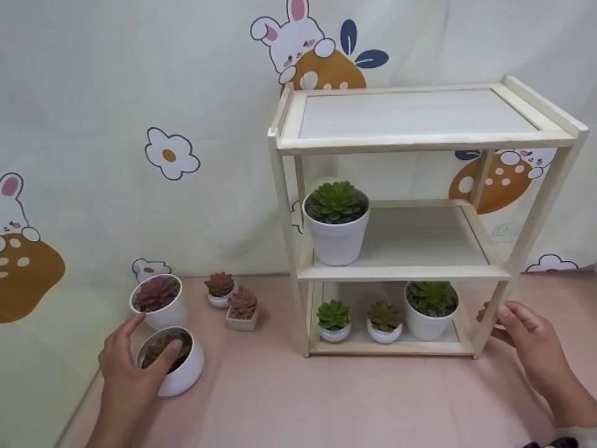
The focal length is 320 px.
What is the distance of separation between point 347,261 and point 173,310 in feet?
1.384

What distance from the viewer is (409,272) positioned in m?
0.445

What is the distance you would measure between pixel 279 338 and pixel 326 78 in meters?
0.466

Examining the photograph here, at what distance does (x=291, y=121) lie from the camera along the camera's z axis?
14.76 inches

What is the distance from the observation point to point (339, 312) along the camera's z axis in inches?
21.70

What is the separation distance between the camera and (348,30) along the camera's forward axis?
0.406 m

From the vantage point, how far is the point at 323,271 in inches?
17.99

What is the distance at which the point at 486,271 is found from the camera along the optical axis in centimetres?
42.8

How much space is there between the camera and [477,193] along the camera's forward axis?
527mm

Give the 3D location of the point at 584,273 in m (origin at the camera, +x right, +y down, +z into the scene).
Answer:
(0.626, 0.107, 0.664)

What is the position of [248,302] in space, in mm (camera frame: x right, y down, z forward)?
(-92, 146, 613)

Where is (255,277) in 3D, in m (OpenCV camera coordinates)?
(-0.095, 0.120, 0.740)

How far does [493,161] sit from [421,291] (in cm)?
23.8

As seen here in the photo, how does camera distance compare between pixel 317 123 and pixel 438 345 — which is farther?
pixel 438 345

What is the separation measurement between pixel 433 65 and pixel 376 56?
0.083 meters

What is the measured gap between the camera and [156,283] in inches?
24.59

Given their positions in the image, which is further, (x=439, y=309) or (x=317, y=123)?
(x=439, y=309)

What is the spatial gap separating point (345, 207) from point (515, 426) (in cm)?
42.5

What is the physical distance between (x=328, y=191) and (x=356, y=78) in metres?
0.170

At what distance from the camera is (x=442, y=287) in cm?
50.9
